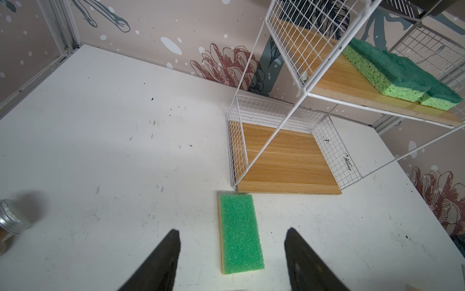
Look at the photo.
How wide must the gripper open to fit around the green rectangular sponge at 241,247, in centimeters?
7.0 cm
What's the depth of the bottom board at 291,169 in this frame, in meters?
0.416 m
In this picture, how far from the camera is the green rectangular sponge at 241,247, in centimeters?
27.2 cm
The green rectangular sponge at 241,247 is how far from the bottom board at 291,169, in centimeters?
22.2 cm
